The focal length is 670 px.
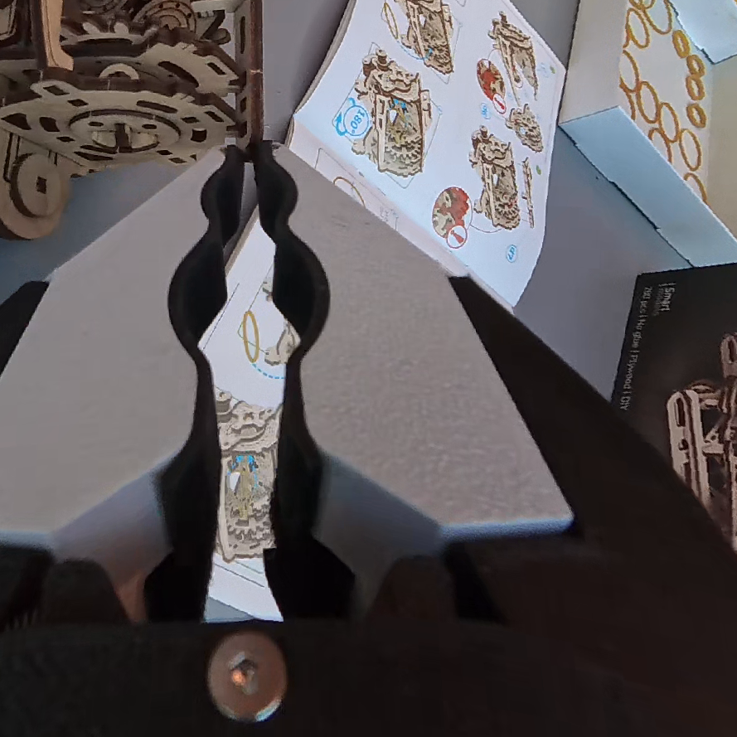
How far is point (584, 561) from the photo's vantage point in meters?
0.07

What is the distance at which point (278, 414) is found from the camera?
8.81 inches

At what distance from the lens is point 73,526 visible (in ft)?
0.22

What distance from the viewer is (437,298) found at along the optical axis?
95 millimetres

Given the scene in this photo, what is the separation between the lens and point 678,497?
3.07 inches

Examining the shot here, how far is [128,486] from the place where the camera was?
6.9cm

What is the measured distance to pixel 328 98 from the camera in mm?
233

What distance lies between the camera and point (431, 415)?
0.08 m
